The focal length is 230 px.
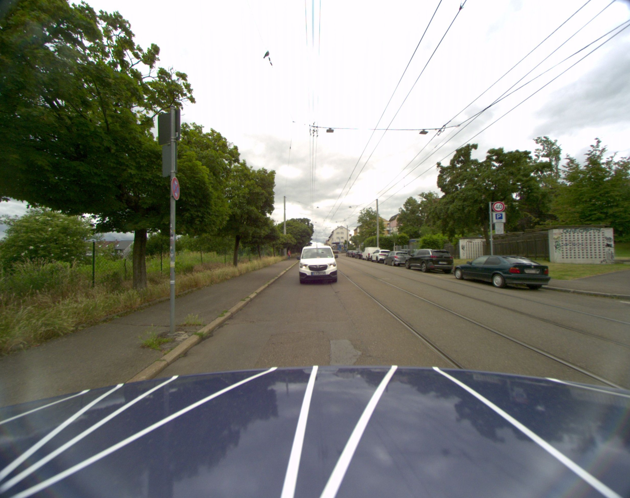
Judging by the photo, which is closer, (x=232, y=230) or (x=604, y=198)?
(x=232, y=230)

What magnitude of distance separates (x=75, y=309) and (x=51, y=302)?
78 cm

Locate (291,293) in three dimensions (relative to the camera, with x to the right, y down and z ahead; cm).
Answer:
(-93, 177, 930)

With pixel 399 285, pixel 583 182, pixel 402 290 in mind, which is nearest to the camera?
pixel 402 290

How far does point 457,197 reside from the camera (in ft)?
53.2

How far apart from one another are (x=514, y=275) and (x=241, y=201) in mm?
12117

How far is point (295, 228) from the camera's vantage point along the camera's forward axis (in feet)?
143

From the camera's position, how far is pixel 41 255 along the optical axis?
13266mm

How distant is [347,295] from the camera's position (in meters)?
9.26

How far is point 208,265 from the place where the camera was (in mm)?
12377

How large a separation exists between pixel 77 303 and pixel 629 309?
1552cm

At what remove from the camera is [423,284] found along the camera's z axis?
463 inches

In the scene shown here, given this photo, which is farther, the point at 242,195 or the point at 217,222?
the point at 242,195

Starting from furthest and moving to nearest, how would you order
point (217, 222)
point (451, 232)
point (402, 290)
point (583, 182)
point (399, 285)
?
point (583, 182)
point (451, 232)
point (399, 285)
point (402, 290)
point (217, 222)

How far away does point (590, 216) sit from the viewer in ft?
71.9

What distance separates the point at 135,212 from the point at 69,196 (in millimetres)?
1787

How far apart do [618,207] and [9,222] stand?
147 ft

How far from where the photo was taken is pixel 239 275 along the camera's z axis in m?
13.9

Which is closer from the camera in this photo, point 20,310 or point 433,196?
point 20,310

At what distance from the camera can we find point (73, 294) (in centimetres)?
555

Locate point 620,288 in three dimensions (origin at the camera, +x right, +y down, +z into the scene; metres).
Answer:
(12.34, 1.59, 9.37)

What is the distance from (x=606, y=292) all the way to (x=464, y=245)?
18.0m

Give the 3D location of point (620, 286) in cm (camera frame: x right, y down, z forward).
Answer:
(1275, 155, 969)
